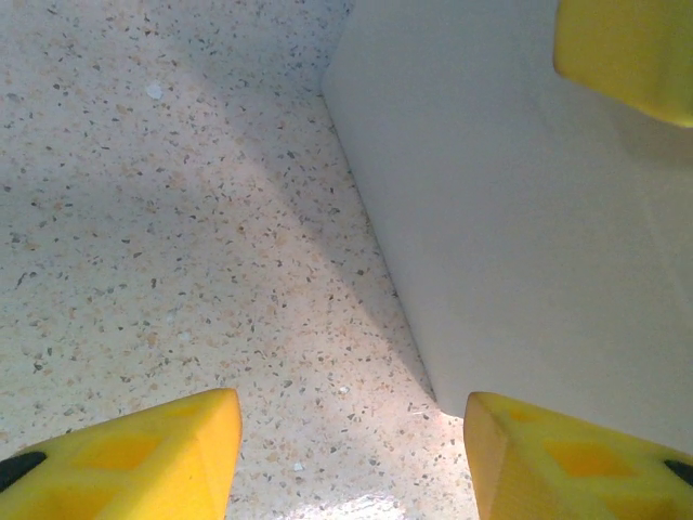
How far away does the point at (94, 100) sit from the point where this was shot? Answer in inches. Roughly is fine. 8
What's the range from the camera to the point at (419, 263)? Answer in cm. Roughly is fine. 21
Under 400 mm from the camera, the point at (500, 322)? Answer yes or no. yes
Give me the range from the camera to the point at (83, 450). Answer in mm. 65
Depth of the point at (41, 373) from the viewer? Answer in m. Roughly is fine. 0.16
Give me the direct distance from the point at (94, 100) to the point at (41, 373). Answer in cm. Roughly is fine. 12
